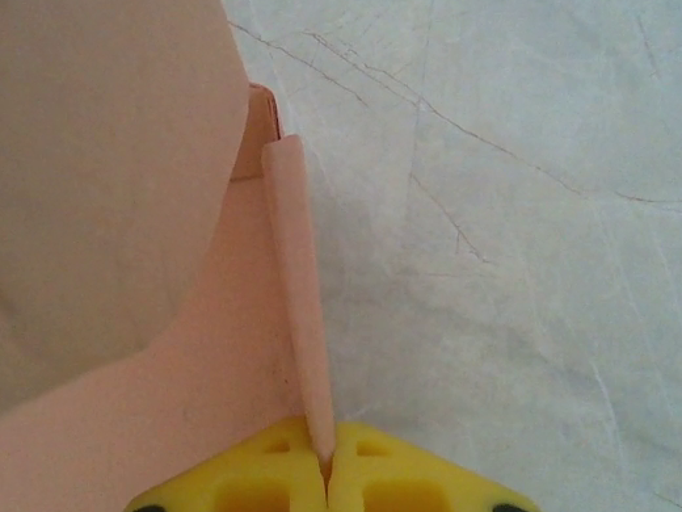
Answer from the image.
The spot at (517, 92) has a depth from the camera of 0.122 metres.
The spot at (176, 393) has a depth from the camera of 0.118 metres.
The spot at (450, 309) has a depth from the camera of 0.122 metres.
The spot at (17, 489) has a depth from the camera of 0.117 metres.
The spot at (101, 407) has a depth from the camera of 0.117 metres.
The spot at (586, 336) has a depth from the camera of 0.125 metres.
